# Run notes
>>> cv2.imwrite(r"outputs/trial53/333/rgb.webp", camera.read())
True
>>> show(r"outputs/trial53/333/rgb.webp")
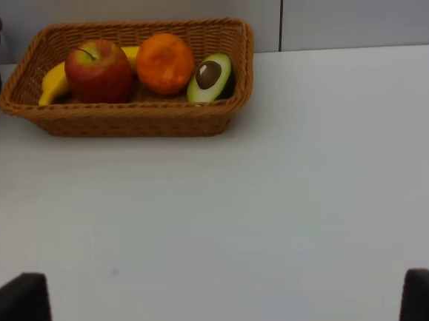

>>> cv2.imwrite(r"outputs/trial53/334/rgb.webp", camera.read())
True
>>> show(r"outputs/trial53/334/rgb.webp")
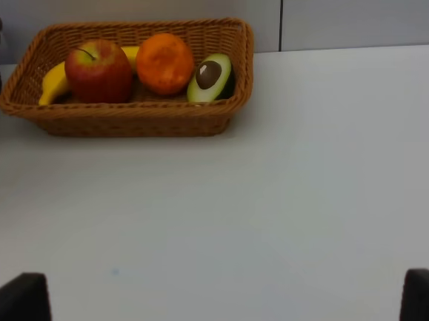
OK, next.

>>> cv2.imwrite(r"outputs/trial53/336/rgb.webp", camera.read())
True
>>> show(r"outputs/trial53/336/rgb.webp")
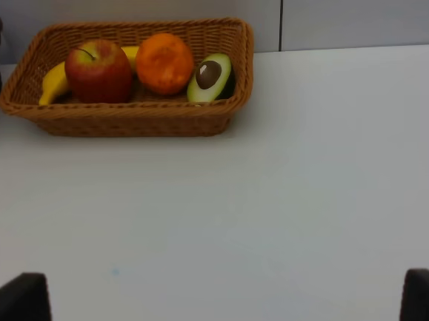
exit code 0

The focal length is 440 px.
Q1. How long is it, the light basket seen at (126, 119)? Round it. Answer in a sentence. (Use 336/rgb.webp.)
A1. Lengthwise, the light basket seen at (126, 119) comes in at around 0.29 m.

